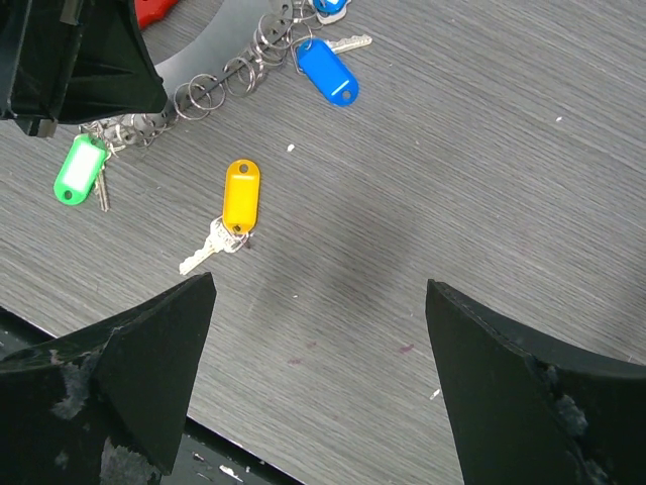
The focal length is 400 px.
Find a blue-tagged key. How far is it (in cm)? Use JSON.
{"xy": [319, 63], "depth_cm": 25.2}
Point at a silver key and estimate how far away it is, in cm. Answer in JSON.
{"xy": [353, 42], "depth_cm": 25.4}
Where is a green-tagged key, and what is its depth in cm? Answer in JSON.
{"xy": [86, 159], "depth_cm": 25.8}
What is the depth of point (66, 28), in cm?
14.1
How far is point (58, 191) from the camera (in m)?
0.261
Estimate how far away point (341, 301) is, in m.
0.258
